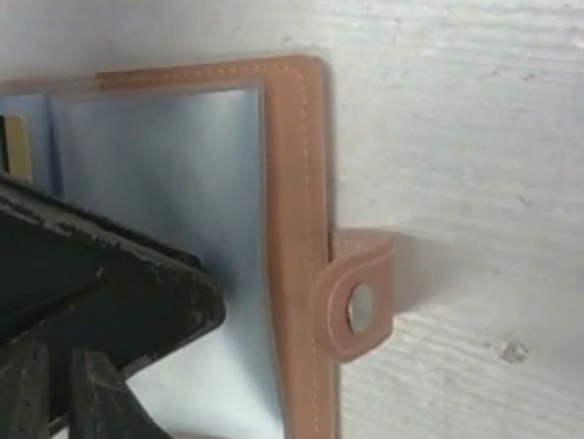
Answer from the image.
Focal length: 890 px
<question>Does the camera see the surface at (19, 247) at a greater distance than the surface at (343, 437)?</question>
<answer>no</answer>
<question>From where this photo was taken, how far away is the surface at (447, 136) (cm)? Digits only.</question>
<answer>20.7</answer>
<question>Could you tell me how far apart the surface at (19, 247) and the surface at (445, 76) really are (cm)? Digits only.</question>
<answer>9.8</answer>
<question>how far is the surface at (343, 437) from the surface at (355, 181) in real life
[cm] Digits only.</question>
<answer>6.4</answer>
